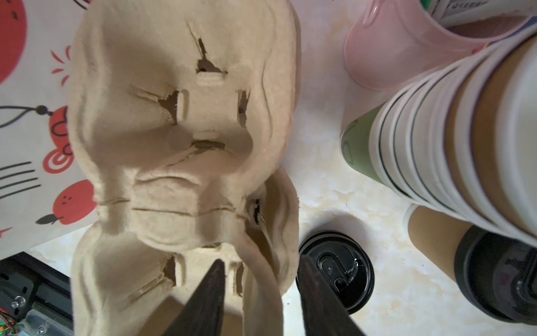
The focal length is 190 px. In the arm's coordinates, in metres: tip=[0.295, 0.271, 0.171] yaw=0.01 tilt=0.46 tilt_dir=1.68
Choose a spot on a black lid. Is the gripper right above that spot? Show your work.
Black lid: pixel (342, 261)
Going straight down, the gripper lands at: (269, 201)
Offset right in the picture ≈ 0.092 m
Offset up in the picture ≈ -0.068 m
Picture right, in the arm's axes = (cos(yaw), sin(yaw)) = (cos(0.01), sin(0.01)) = (1.000, 0.010)
Picture up, in the arm's axes = (-sin(yaw), cos(yaw)) = (-0.010, 1.000)
Move = offset right × picture right + offset up × picture up = 0.092 × (1.000, 0.010) + (-0.068) × (-0.010, 1.000) = (0.093, -0.067) m
New position = tip + move = (0.295, 0.271) + (0.093, -0.067) = (0.388, 0.204) m
Length of the move = √(0.093² + (-0.067)²) = 0.115 m
Lined up (within 0.02 m)? 0.115 ≥ 0.02, so no
